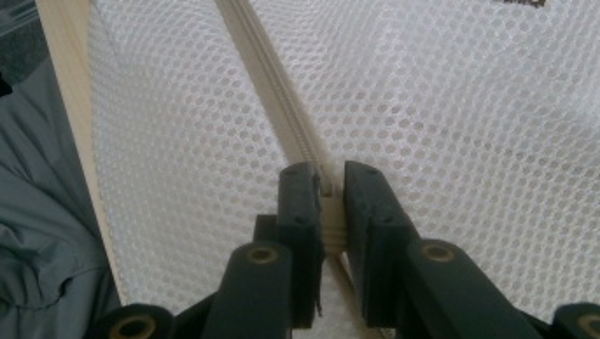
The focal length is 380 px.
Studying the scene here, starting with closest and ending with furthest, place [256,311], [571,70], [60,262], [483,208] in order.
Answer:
[256,311]
[483,208]
[571,70]
[60,262]

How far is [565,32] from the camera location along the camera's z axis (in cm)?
12.7

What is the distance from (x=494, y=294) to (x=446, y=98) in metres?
0.08

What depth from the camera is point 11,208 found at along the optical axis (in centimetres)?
23.3

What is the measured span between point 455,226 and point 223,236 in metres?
0.07

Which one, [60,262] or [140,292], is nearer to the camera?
[140,292]

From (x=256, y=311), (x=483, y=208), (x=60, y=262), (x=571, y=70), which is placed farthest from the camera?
(x=60, y=262)

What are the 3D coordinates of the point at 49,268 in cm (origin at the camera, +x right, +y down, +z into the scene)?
(-15.4, 6.1, 22.8)

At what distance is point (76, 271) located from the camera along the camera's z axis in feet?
0.73

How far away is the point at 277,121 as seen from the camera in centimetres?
11.9

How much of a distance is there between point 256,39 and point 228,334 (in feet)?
0.34

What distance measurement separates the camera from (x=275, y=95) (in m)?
0.12

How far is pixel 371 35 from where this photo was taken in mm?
134

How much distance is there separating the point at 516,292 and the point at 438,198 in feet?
0.12

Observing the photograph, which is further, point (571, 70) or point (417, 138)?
point (571, 70)

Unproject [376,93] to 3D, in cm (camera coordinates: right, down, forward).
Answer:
(2.5, -2.5, 12.6)

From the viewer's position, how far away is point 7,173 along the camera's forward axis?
0.799 feet

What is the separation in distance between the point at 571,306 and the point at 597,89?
10.1cm

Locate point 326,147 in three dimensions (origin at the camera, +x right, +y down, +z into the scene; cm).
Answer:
(0.8, -0.7, 11.7)

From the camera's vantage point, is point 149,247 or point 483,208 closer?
point 483,208

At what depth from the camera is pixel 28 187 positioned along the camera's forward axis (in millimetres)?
240

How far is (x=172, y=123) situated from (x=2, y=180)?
0.19m

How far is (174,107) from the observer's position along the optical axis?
132 mm
